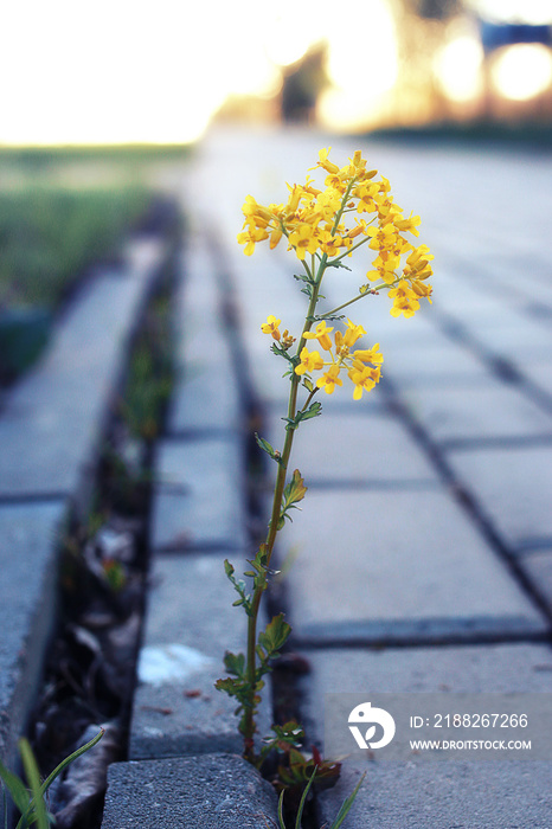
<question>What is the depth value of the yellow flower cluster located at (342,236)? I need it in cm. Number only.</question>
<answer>57.6</answer>
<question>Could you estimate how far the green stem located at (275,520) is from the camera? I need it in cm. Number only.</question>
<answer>58.8</answer>
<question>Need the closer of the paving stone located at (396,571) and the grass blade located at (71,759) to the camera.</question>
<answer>grass blade</answer>
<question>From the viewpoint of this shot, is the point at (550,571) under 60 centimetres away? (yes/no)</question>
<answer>No.</answer>
